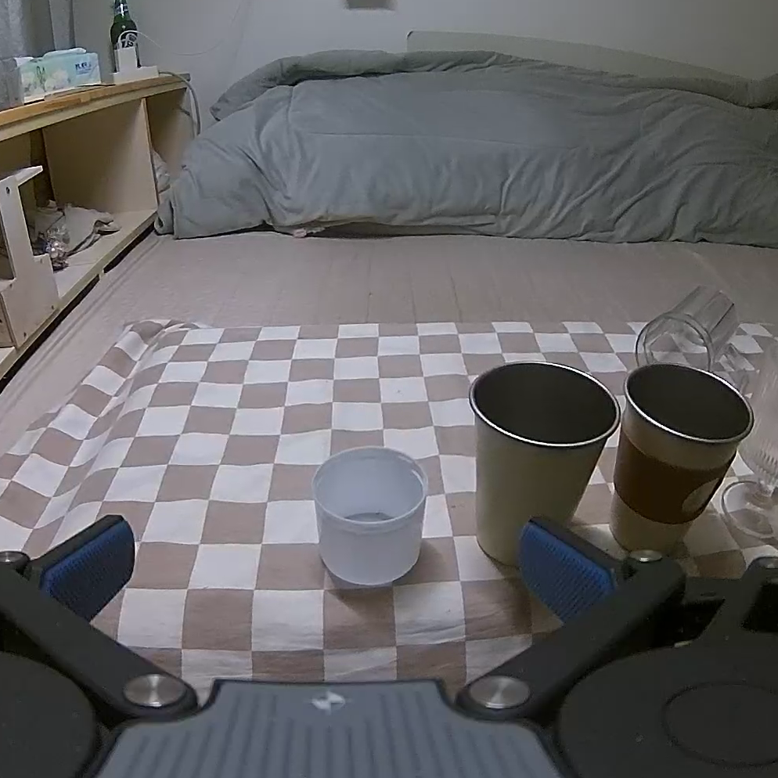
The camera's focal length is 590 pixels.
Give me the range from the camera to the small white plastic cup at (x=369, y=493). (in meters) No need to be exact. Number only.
0.36
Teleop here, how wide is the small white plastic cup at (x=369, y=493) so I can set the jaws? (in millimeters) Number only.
59
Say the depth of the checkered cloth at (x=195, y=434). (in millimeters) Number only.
461
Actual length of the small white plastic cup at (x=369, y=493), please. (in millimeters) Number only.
84
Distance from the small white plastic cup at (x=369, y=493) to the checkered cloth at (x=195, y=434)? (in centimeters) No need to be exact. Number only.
17
